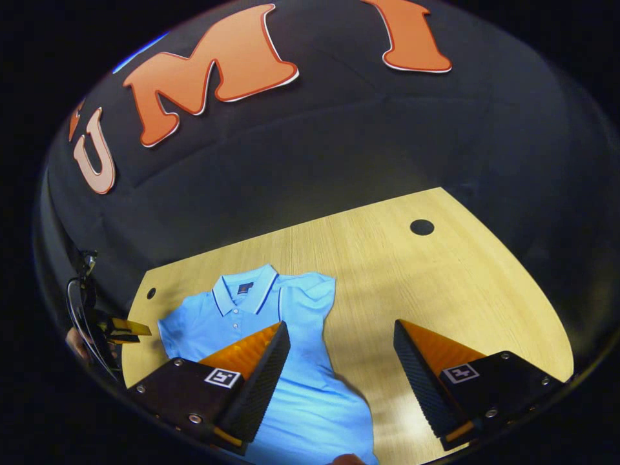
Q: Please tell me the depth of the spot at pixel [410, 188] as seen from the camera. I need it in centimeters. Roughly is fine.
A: 47
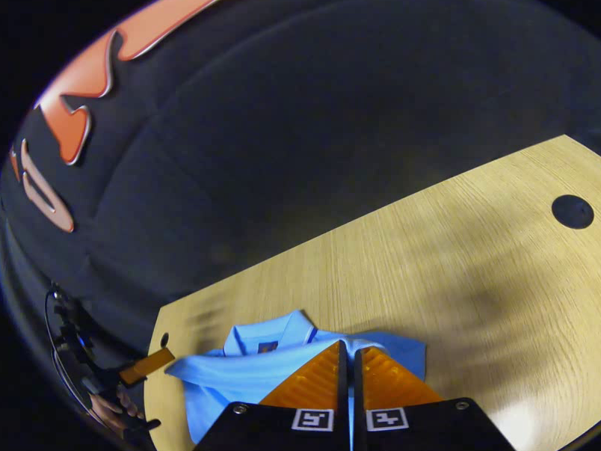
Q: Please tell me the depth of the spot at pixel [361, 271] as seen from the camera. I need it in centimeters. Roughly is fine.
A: 26
